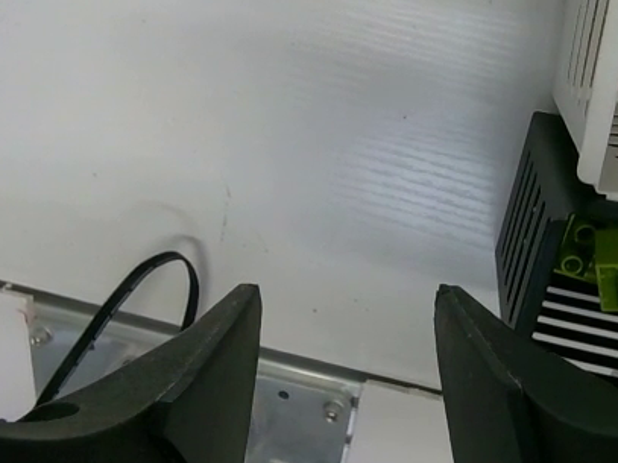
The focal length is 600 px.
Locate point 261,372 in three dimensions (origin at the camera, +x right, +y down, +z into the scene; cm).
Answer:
(-2.7, 8.1, 35.1)

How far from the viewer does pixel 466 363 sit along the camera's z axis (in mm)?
106

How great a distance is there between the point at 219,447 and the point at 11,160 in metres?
0.280

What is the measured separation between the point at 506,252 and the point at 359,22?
117 mm

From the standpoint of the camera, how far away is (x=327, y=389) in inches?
13.58

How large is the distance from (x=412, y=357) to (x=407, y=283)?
48 mm

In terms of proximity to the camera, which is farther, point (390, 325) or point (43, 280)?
point (43, 280)

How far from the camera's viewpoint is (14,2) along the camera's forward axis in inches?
11.45

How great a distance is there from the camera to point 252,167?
299 millimetres

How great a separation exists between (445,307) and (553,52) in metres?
0.160

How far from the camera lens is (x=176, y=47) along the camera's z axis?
0.922 ft

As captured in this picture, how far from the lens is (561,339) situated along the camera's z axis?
235mm

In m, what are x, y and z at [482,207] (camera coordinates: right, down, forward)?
(0.082, -0.012, 0.279)

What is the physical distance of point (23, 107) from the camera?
12.42 inches

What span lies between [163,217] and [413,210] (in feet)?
0.439

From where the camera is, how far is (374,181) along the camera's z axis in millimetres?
286

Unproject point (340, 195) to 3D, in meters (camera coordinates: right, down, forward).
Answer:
(0.016, -0.018, 0.294)

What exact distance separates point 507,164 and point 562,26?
64 millimetres

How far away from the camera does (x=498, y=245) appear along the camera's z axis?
0.915ft

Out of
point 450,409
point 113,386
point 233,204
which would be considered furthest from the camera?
point 233,204

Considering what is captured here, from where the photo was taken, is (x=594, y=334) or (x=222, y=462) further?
(x=594, y=334)

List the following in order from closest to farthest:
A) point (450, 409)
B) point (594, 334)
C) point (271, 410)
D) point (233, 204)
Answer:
1. point (450, 409)
2. point (594, 334)
3. point (233, 204)
4. point (271, 410)

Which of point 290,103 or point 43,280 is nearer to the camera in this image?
point 290,103
